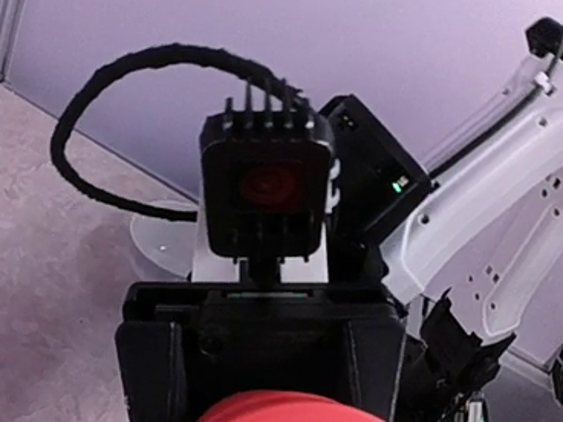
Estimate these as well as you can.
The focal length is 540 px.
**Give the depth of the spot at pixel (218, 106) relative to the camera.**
0.737m

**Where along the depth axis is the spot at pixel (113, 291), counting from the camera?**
0.527m

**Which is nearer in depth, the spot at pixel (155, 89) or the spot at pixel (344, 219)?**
The spot at pixel (344, 219)

